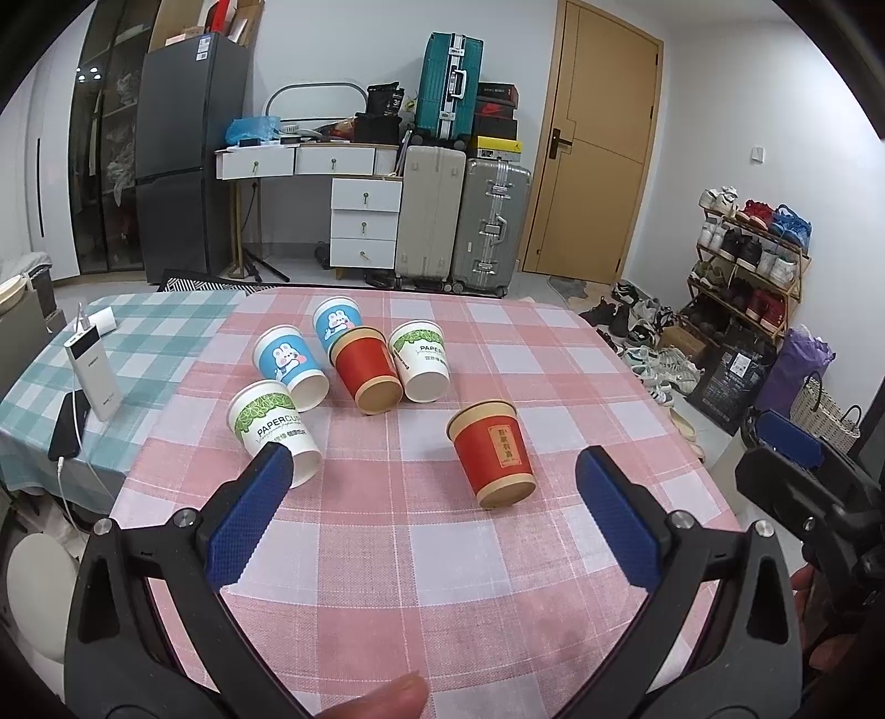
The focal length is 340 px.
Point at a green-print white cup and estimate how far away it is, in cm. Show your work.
Location: (416, 343)
Endpoints: (412, 320), (426, 402)
Span in pixels = sqrt((426 - 412)^2 + (402 - 320)^2) = 83 px
Physical span: about 10.2 cm
Distance = focal length * physical span / span in pixels = 340 * 10.2 / 83 = 41.8 cm
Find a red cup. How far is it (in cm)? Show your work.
Location: (484, 433)
Endpoints: (463, 467), (523, 440)
Span in pixels = sqrt((523 - 463)^2 + (467 - 440)^2) = 66 px
Physical span: about 5.8 cm
Distance = focal length * physical span / span in pixels = 340 * 5.8 / 66 = 29.9 cm
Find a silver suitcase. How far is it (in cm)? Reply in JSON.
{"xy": [496, 186], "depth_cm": 158.1}
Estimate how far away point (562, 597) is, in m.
0.213
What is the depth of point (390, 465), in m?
0.321
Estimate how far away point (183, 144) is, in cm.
115.0
